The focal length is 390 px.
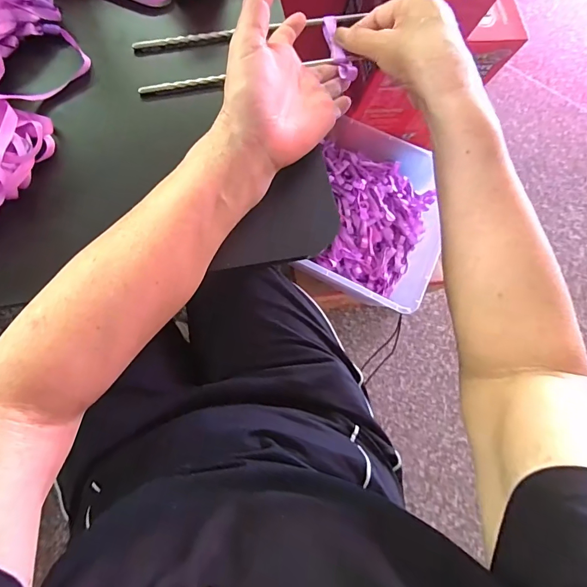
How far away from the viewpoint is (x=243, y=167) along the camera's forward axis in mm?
249

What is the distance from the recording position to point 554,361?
1.010 feet

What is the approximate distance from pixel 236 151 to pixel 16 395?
19.7 centimetres

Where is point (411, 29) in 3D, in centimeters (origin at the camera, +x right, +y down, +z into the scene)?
(8.7, -20.1, 28.3)

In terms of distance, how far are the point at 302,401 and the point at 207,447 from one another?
0.134m

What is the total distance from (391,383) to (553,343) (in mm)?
811

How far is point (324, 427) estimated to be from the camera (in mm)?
461

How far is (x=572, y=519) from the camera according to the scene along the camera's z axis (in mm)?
224

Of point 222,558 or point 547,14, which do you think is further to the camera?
point 547,14

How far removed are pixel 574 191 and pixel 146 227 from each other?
1430 mm

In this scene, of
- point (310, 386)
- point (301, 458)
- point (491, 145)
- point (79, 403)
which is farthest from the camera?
point (310, 386)

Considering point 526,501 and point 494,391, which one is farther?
point 494,391

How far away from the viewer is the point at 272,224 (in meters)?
0.319

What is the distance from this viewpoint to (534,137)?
1.323 m

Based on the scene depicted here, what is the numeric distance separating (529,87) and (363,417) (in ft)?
4.579

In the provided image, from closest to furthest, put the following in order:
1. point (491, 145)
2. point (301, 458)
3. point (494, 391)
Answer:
1. point (491, 145)
2. point (494, 391)
3. point (301, 458)

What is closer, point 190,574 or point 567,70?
point 190,574

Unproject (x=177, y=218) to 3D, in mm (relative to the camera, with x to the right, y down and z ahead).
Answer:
(-75, -49, 234)

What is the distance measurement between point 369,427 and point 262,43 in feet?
1.404

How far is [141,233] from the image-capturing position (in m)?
0.233

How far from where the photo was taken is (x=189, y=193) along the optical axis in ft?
0.774

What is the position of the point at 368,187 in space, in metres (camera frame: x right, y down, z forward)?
(0.135, -0.207, 0.749)

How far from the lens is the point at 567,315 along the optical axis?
11.94 inches
